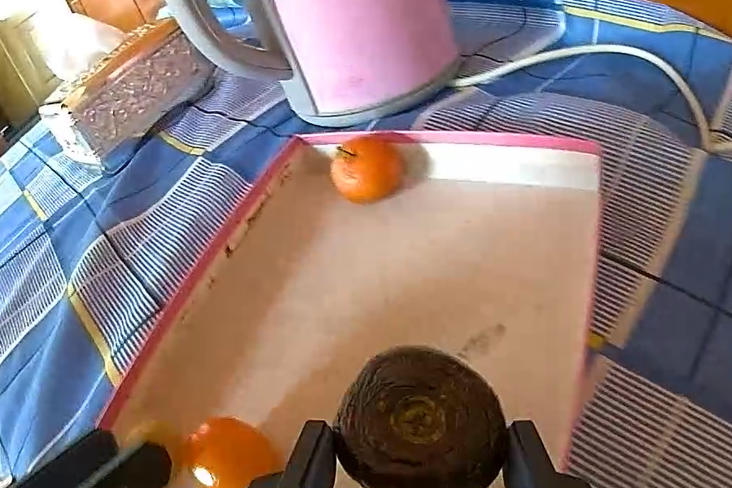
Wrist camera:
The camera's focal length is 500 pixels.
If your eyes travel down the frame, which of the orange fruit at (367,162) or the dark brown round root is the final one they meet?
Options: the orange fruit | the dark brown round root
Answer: the dark brown round root
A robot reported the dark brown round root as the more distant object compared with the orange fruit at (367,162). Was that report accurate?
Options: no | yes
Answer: no
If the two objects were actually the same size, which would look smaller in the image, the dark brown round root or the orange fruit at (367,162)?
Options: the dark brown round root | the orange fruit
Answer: the orange fruit
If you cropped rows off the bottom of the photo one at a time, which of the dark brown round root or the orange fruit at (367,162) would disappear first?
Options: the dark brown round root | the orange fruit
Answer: the dark brown round root
